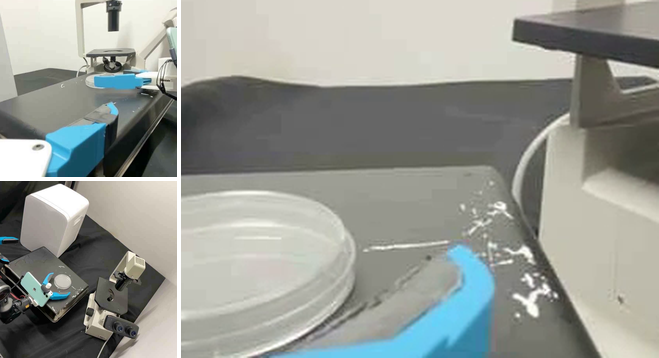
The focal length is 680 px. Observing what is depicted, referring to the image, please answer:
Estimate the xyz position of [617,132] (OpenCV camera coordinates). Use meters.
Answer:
(0.110, -0.026, 0.381)

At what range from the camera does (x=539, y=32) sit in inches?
14.01

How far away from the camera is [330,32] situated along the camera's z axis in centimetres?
109.2

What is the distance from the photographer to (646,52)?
304 mm

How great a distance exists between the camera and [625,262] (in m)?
0.364

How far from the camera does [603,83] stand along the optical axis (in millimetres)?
373

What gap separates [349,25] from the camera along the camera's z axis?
3.572ft

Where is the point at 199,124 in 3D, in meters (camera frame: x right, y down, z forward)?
(-0.217, -0.054, 0.673)

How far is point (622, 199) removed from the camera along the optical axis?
0.364 meters

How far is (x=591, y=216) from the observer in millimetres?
384

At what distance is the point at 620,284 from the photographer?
0.369 m
